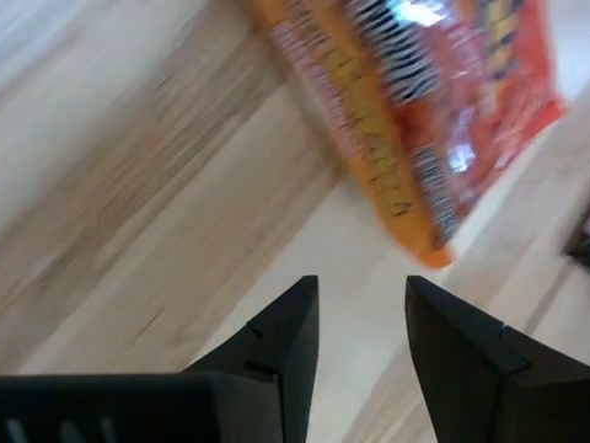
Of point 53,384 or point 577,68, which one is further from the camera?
point 577,68

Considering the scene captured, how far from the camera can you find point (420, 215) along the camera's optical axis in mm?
135

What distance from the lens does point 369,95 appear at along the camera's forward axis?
4.67 inches

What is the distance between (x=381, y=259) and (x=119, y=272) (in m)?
0.11

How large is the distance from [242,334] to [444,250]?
94 millimetres

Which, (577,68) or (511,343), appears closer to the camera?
(511,343)

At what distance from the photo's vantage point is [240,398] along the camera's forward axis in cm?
4.1

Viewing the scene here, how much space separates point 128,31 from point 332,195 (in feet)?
0.29

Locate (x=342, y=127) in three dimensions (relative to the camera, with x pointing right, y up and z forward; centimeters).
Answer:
(1.6, 3.2, 13.5)

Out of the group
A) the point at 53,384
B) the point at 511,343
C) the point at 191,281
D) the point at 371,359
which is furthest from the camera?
the point at 371,359

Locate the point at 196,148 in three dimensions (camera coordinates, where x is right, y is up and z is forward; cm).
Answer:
(-3.2, 2.4, 13.2)

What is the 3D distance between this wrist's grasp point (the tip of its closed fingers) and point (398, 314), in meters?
0.10

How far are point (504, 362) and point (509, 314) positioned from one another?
0.698 feet

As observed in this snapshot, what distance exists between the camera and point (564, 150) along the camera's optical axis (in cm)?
23.0

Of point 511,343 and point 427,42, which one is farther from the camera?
point 427,42

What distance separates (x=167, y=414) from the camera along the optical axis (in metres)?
0.04

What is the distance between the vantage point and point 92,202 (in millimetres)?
122

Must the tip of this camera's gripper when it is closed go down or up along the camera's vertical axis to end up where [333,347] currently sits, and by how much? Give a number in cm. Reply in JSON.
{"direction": "down", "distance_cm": 3.7}

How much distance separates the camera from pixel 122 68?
0.12 metres

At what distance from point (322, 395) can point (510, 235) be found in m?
0.14

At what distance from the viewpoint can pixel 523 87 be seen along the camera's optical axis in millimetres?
147

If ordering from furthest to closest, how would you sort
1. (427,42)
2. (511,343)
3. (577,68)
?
(577,68)
(427,42)
(511,343)

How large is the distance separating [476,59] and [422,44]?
26 mm

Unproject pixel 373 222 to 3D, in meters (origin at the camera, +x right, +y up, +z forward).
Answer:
(0.035, 0.000, 0.174)

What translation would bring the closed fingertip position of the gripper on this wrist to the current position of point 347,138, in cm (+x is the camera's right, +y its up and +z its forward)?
(-0.1, 4.9, 2.8)

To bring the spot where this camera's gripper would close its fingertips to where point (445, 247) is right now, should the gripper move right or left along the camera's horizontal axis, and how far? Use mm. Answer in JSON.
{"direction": "right", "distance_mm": 36}

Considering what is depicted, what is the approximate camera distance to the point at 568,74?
216 mm
